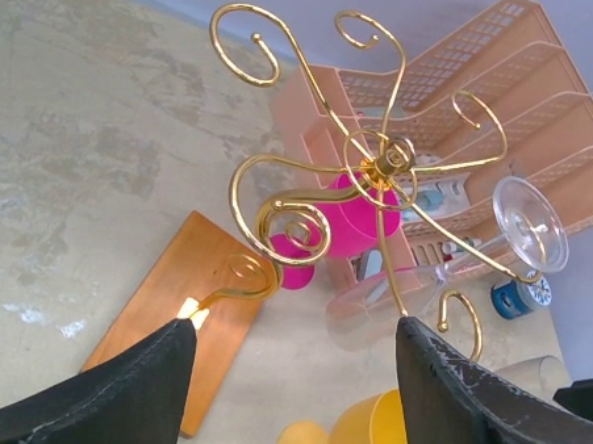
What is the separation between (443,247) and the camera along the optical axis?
31.54 inches

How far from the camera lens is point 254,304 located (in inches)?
22.38

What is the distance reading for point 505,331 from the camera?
80.3cm

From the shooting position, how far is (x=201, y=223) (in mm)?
579

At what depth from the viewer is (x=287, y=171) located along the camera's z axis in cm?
71.1

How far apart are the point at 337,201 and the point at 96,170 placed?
0.337m

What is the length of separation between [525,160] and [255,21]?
1.502 ft

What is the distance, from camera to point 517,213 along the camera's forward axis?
0.318 m

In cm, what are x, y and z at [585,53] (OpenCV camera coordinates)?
(50.5, -29.5, 87.1)

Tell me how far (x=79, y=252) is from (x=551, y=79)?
2.167 ft

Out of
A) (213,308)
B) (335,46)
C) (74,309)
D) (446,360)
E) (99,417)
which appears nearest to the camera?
(99,417)

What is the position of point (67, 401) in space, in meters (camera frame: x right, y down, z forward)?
(-0.038, 0.030, 0.085)

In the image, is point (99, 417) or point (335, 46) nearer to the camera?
point (99, 417)

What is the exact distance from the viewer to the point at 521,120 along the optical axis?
0.691 m

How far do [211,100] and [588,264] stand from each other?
0.718 metres

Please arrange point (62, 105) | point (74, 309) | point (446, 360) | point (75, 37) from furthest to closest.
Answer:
point (75, 37) → point (62, 105) → point (74, 309) → point (446, 360)

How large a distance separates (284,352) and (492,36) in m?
0.565

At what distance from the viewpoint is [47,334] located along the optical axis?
47.0cm

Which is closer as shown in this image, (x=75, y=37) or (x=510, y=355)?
(x=75, y=37)

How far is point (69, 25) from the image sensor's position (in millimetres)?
634

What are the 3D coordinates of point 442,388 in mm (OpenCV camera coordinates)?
(27, 31, 91)

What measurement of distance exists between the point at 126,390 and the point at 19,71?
22.88 inches

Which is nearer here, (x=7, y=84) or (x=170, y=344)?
(x=170, y=344)
